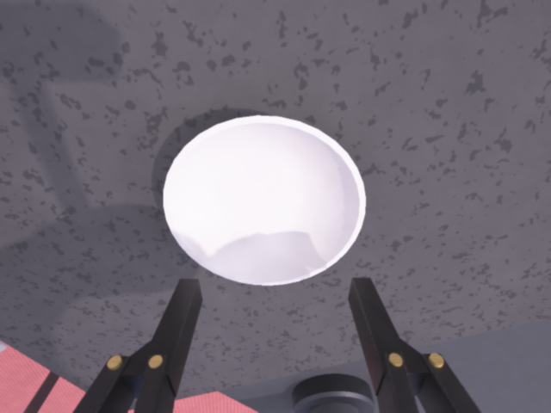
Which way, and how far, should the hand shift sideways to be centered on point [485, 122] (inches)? 4.5 in to the right.
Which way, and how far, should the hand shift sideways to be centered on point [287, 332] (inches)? 0.5 in to the right.
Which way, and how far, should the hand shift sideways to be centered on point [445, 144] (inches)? 3.8 in to the right.
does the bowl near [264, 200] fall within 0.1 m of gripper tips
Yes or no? Yes.
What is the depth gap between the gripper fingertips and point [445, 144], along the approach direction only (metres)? About 0.052 m.
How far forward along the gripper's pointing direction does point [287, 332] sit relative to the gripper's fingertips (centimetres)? About 5.8 cm.
